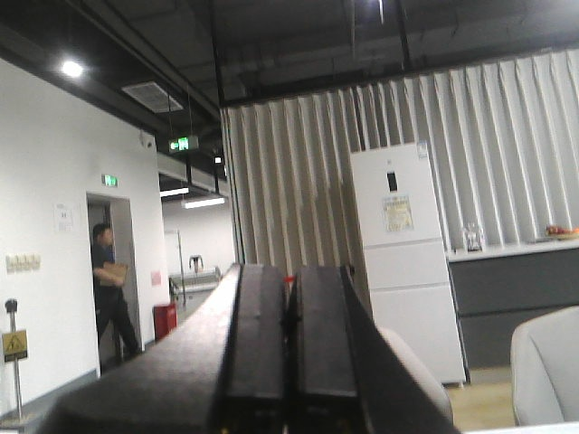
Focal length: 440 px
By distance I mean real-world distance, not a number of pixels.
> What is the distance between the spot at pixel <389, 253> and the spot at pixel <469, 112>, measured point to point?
Around 1.457 m, point to point.
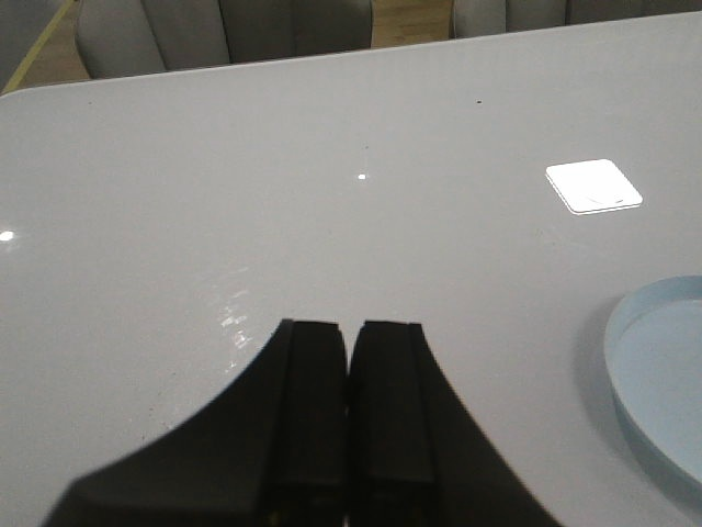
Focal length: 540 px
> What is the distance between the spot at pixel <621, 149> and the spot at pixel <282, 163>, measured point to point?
Around 0.364 m, point to point.
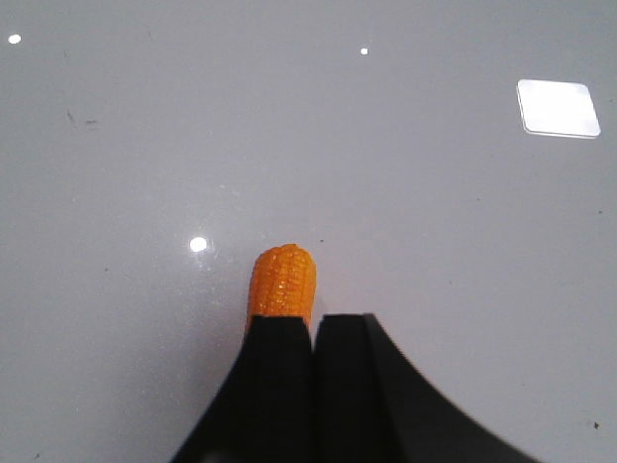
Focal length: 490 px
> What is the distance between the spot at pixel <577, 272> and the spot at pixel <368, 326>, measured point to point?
Around 0.325 m, point to point.
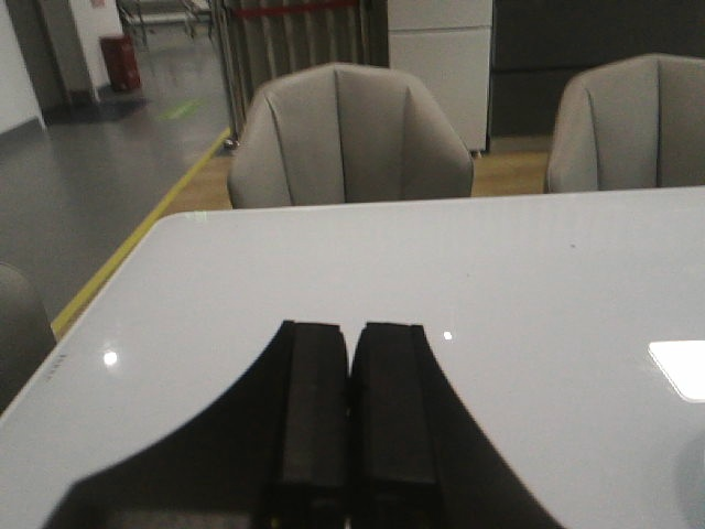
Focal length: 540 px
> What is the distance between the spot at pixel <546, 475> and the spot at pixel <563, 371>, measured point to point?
Around 0.125 m, point to point.
